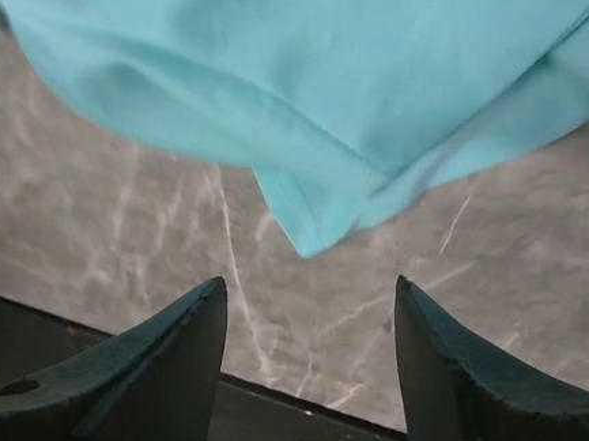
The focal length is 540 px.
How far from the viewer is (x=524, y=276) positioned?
0.721ft

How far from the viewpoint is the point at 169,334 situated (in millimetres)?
103

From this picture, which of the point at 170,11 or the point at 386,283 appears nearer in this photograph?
the point at 170,11

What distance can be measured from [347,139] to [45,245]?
24.4 cm

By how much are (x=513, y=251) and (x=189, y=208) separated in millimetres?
163

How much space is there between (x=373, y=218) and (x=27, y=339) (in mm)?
318

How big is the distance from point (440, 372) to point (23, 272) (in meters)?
0.36

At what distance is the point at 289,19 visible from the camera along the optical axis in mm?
184

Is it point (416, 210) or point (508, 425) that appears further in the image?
point (416, 210)

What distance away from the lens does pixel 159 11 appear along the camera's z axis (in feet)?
0.63

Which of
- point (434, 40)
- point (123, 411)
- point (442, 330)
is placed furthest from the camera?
point (434, 40)

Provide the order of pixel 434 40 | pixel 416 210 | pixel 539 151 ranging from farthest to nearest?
1. pixel 416 210
2. pixel 539 151
3. pixel 434 40

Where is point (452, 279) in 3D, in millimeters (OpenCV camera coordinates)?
(71, 27, 236)

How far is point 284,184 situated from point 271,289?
0.07 metres

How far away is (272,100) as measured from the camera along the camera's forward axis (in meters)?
0.20

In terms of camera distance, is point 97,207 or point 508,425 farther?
point 97,207

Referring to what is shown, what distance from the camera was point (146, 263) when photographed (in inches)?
12.60

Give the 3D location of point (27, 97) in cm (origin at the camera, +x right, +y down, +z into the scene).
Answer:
(-14.6, -6.7, 30.1)

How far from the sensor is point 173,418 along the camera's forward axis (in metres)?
0.10

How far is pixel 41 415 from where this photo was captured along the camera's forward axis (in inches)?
2.28

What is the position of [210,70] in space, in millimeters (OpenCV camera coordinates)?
(-31, -55, 197)

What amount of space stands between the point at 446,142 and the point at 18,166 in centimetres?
26.1

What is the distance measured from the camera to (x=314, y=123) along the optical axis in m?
0.20
